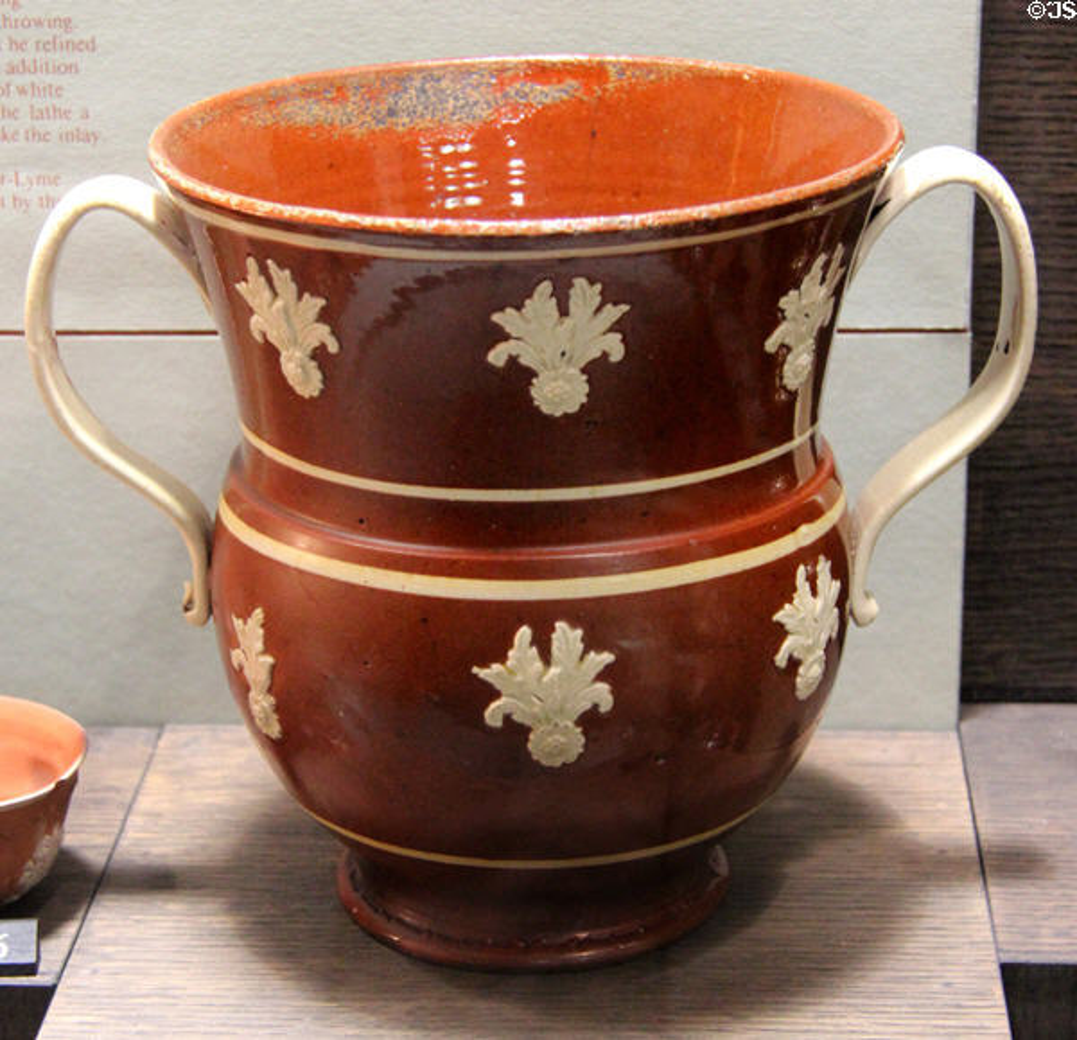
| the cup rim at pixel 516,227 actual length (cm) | 14 |
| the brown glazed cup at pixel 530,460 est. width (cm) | 19 |
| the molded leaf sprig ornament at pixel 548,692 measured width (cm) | 3 |
